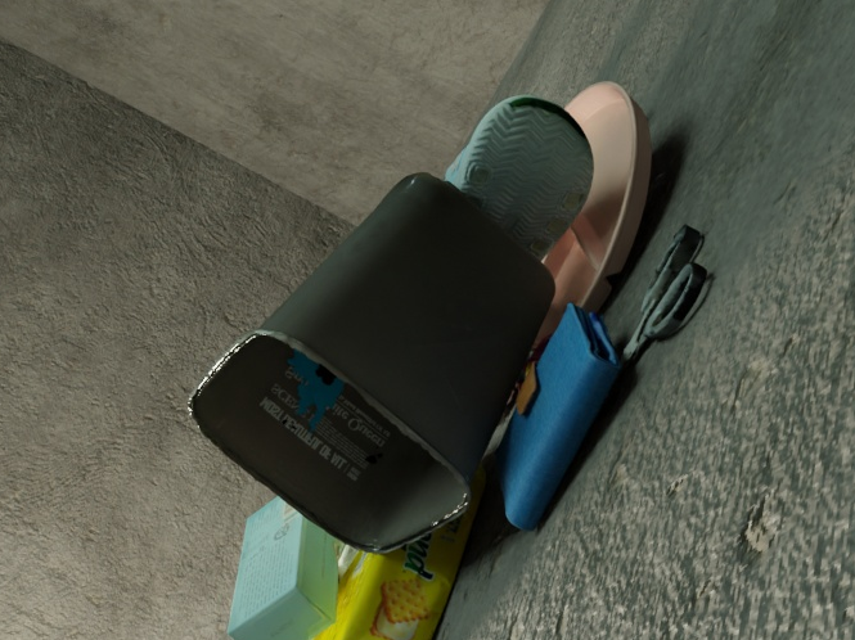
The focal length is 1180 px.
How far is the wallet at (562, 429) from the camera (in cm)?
80.0
